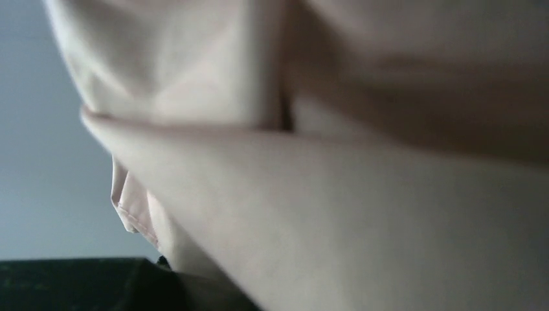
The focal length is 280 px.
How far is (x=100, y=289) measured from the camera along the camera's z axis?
0.101 ft

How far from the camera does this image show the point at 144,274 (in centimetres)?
3.2

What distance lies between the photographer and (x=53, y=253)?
568 millimetres
